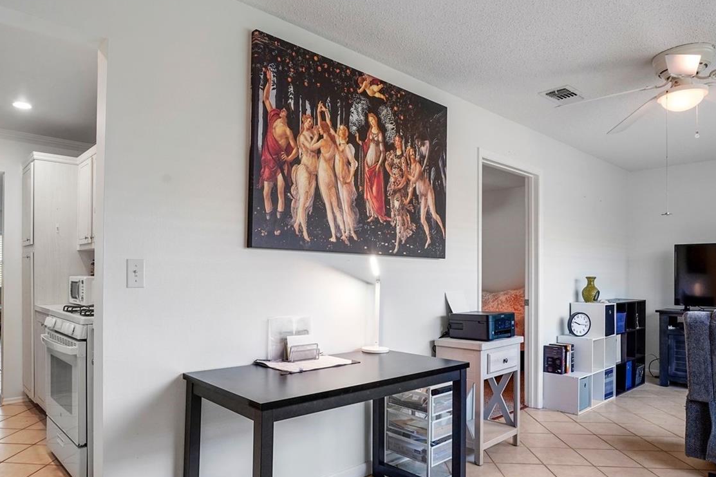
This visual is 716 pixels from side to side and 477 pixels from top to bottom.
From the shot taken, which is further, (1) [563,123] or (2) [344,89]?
(1) [563,123]

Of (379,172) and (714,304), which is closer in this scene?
(379,172)

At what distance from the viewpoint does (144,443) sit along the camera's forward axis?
1854mm

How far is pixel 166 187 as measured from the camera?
2.00 m

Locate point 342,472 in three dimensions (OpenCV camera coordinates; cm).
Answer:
(-9, 128, 260)

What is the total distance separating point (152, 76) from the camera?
77.8 inches

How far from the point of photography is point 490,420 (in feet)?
11.7

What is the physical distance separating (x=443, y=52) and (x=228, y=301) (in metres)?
1.85

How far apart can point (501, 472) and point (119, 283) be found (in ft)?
7.68

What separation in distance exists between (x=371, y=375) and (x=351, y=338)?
2.24 ft

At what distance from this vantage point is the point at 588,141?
4834mm

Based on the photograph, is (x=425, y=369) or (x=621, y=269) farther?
(x=621, y=269)

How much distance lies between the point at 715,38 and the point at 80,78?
3.62 metres

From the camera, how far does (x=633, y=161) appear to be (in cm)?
573

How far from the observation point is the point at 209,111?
7.08 ft

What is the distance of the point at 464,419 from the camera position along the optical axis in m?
2.39

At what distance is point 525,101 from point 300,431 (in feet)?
9.12

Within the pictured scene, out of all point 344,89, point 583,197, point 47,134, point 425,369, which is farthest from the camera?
point 583,197

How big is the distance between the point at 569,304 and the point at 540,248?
837 mm

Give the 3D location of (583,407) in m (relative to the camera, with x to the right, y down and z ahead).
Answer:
(1.87, 1.43, 4.20)

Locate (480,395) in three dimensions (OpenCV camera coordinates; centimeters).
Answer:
(72, 94, 294)

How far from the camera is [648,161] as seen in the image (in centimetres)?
576

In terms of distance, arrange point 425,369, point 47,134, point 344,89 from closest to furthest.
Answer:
point 425,369 < point 344,89 < point 47,134
